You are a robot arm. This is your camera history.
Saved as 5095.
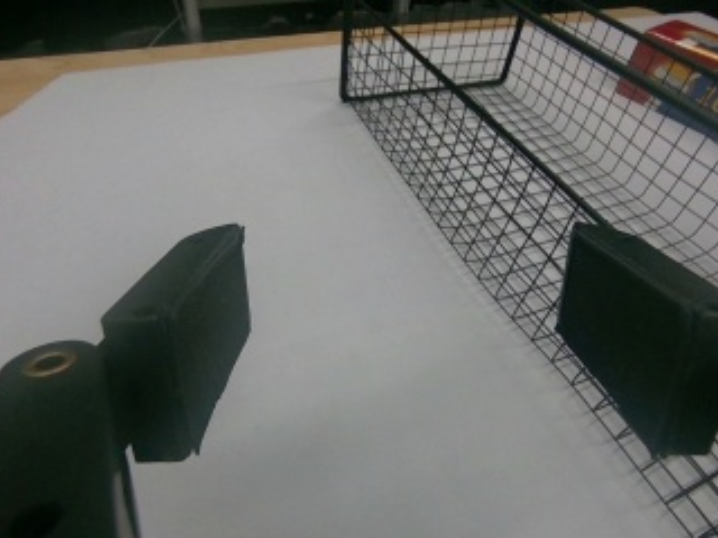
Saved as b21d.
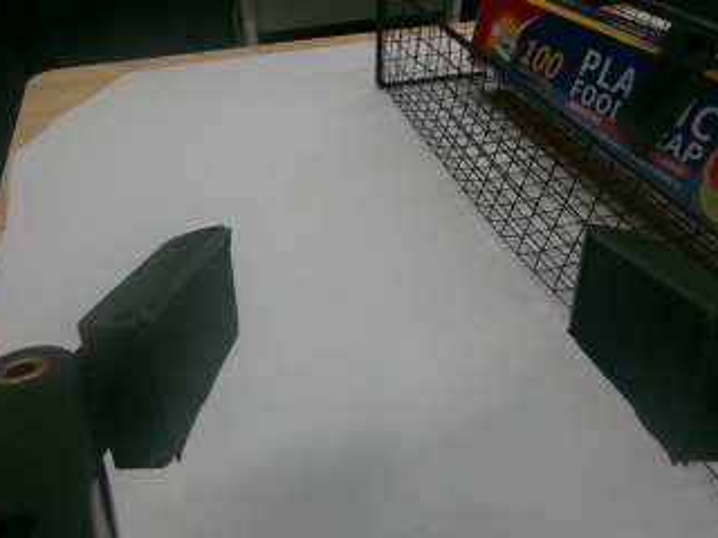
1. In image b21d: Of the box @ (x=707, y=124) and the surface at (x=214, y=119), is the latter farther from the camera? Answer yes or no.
Yes.
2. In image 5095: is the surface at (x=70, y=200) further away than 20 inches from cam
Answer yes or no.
No.
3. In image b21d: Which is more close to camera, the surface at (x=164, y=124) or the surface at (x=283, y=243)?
The surface at (x=283, y=243).
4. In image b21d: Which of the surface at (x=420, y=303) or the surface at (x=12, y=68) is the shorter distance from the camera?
The surface at (x=420, y=303).
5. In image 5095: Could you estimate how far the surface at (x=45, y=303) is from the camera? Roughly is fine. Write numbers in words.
Eight inches.
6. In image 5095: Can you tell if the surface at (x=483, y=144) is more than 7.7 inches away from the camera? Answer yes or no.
Yes.
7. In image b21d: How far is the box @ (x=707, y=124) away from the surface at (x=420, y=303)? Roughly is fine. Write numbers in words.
Six inches.
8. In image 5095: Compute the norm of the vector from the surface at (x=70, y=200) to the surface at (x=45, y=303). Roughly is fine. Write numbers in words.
Three inches.
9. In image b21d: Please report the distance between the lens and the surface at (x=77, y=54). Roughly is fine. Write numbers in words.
Fifty-three inches.
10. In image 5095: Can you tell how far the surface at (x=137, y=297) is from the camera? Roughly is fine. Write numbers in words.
Three inches.
